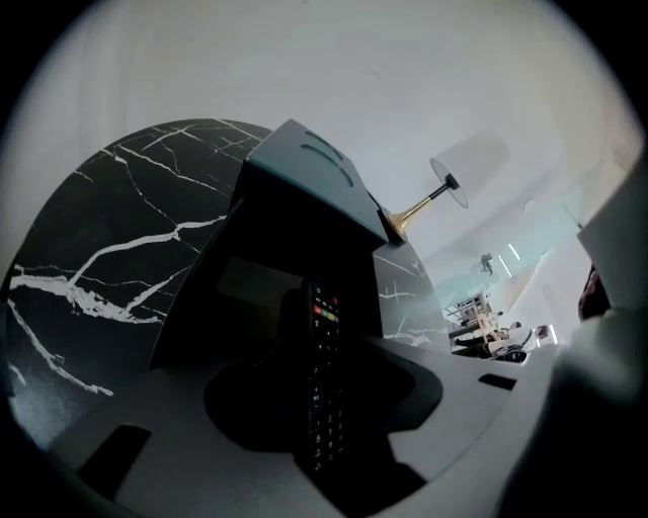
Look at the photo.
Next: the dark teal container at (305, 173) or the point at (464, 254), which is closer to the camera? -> The closer one is the dark teal container at (305, 173).
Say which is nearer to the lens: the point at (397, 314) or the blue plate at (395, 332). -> No blue plate in view, so I can't say.
